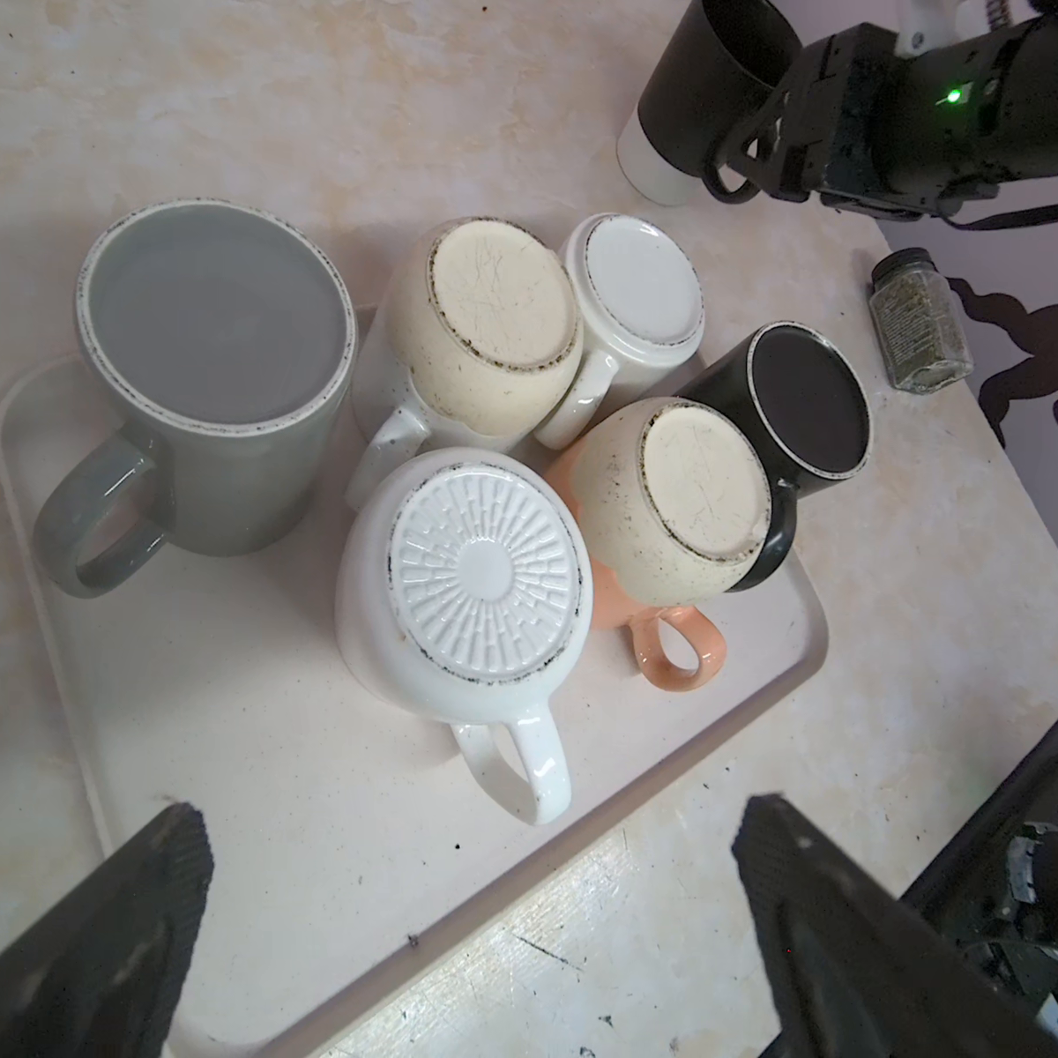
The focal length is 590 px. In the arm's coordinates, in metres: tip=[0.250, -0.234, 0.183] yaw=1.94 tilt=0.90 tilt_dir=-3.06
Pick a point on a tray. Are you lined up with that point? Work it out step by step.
Tray: at (369, 857)
Going straight down, the gripper lands at: (322, 794)
Offset right in the picture ≈ 0.021 m
Offset up in the picture ≈ -0.022 m
Picture right, in the arm's axes = (cos(yaw), sin(yaw)) = (cos(1.94), sin(1.94)) = (-0.361, 0.933)
Picture up, in the arm's axes = (-sin(yaw), cos(yaw)) = (-0.933, -0.361)
Move = offset right · picture right + offset up · picture up = 0.021 · (-0.361, 0.933) + (-0.022) · (-0.933, -0.361) = (0.013, 0.028) m
Goal = tip + move = (0.250, -0.234) + (0.013, 0.028) = (0.263, -0.206) m
Distance to move = √(0.013² + 0.028²) = 0.031 m
Lined up (within 0.02 m)? 0.031 ≥ 0.02, so no
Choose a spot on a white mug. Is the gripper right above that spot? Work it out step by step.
White mug: at (470, 350)
Going straight down, the gripper lands at: (322, 794)
Offset right in the picture ≈ 0.030 m
Offset up in the picture ≈ 0.146 m
Picture right, in the arm's axes = (cos(yaw), sin(yaw)) = (cos(1.94), sin(1.94)) = (-0.361, 0.933)
Picture up, in the arm's axes = (-sin(yaw), cos(yaw)) = (-0.933, -0.361)
Move = offset right · picture right + offset up · picture up = 0.030 · (-0.361, 0.933) + 0.146 · (-0.933, -0.361) = (-0.147, -0.025) m
Goal = tip + move = (0.250, -0.234) + (-0.147, -0.025) = (0.103, -0.259) m
Distance to move = √((-0.147)² + (-0.025)²) = 0.149 m
Lined up (within 0.02 m)? 0.149 ≥ 0.02, so no
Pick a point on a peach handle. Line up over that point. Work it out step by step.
Peach handle: at (693, 626)
Going straight down, the gripper lands at: (322, 794)
Offset right in the picture ≈ 0.156 m
Offset up in the picture ≈ 0.066 m
Picture right, in the arm's axes = (cos(yaw), sin(yaw)) = (cos(1.94), sin(1.94)) = (-0.361, 0.933)
Picture up, in the arm's axes = (-sin(yaw), cos(yaw)) = (-0.933, -0.361)
Move = offset right · picture right + offset up · picture up = 0.156 · (-0.361, 0.933) + 0.066 · (-0.933, -0.361) = (-0.118, 0.122) m
Goal = tip + move = (0.250, -0.234) + (-0.118, 0.122) = (0.132, -0.112) m
Distance to move = √((-0.118)² + 0.122²) = 0.170 m
Lined up to begin with (within 0.02 m)? 0.170 ≥ 0.02, so no
